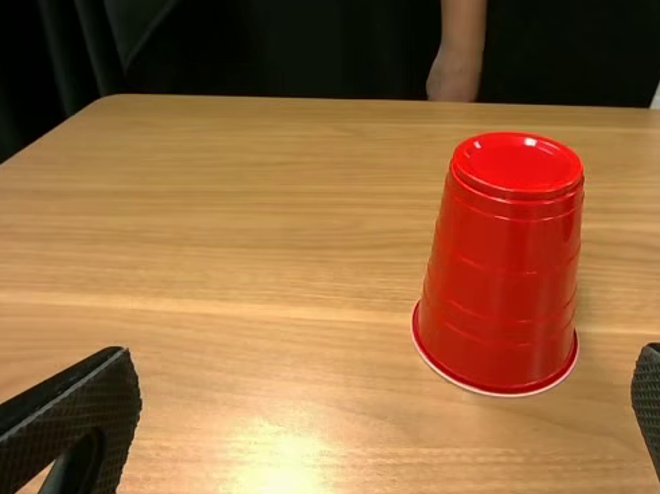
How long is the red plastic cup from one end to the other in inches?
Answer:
5.3 inches
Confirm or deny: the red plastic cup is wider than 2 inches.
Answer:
yes
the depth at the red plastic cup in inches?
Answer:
10.0 inches
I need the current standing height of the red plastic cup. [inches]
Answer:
4.5 inches
